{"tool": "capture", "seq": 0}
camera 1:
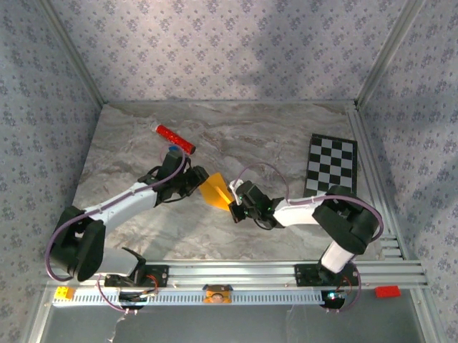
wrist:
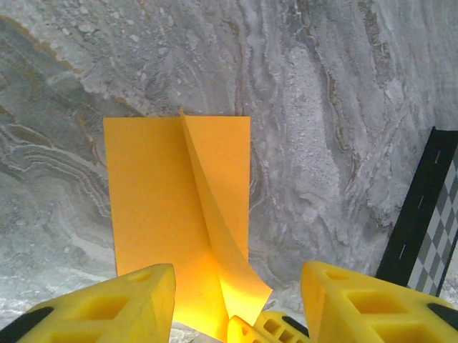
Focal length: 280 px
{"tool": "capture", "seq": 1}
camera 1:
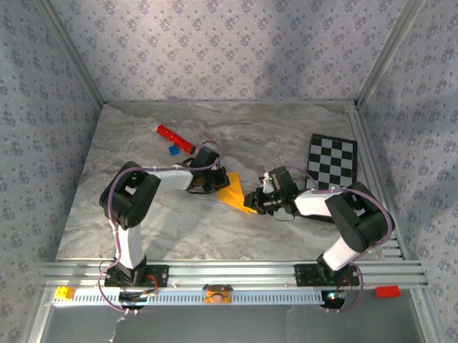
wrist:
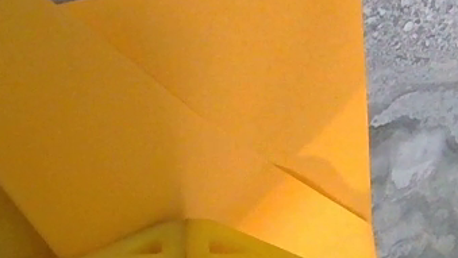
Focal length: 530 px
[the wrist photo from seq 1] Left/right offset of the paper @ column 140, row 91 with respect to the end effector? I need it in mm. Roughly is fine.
Looks like 6 mm left.

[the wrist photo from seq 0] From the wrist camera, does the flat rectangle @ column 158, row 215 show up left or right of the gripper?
Confirmed: left.

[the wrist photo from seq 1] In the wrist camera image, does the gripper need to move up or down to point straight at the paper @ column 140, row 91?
Go up to aim at the paper @ column 140, row 91.

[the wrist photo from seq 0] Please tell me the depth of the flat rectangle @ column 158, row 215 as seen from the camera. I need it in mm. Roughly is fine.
It's roughly 168 mm from the lens.

